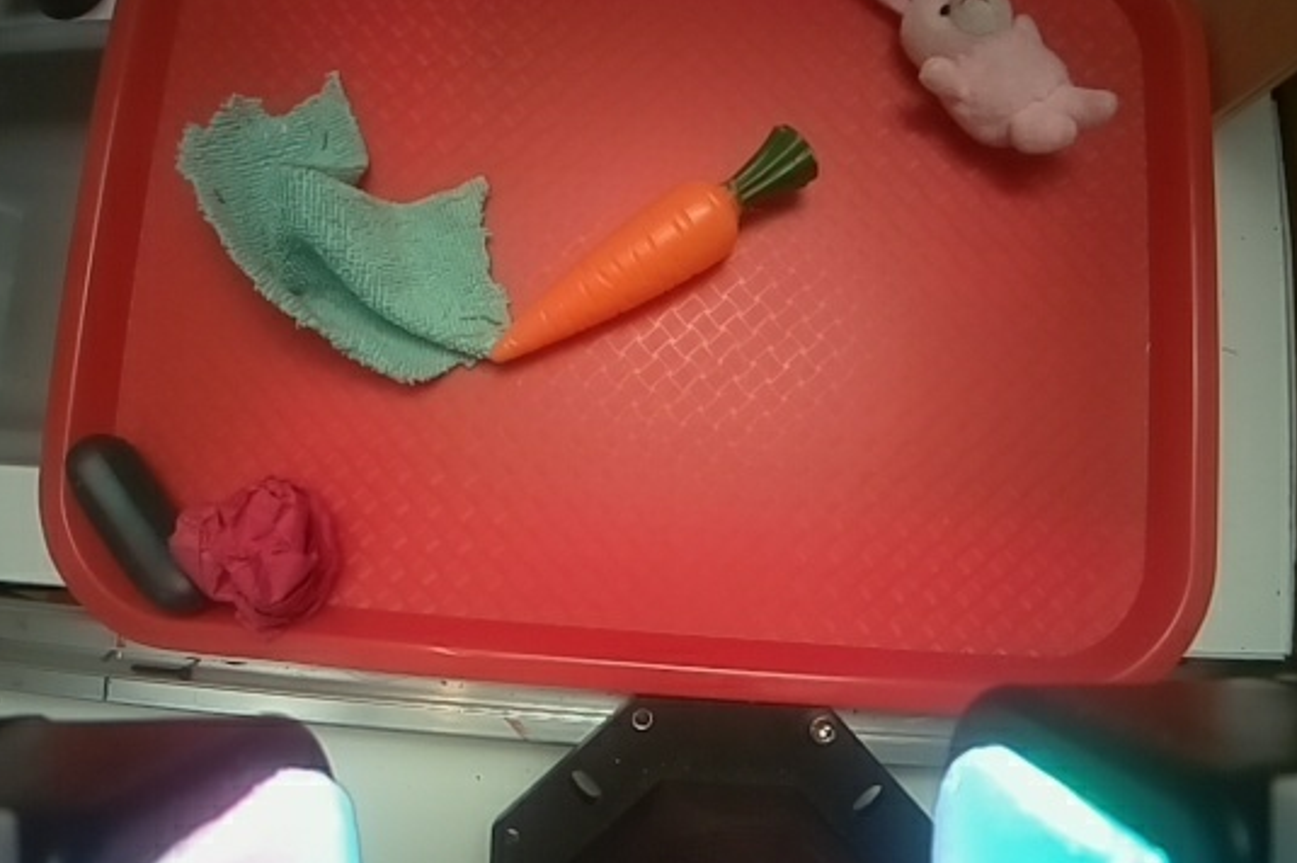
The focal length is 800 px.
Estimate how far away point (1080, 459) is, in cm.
28.8
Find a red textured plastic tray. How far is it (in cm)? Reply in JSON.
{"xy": [854, 551], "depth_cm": 28.6}
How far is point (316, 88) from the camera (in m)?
0.303
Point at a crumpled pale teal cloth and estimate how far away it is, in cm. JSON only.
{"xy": [352, 236], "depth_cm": 27.2}
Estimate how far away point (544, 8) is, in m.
0.304
